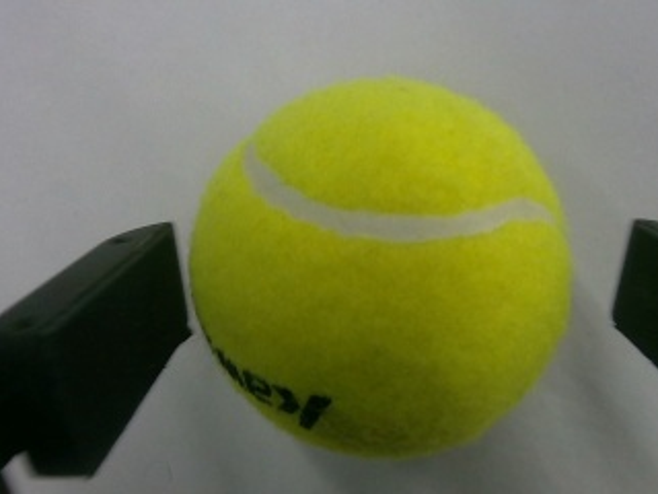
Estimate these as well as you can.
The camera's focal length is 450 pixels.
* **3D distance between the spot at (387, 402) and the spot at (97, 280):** 47 mm.
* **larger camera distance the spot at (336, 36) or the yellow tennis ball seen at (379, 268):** The spot at (336, 36).
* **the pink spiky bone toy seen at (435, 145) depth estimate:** No pink spiky bone toy visible.
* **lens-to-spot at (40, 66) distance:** 131 mm.
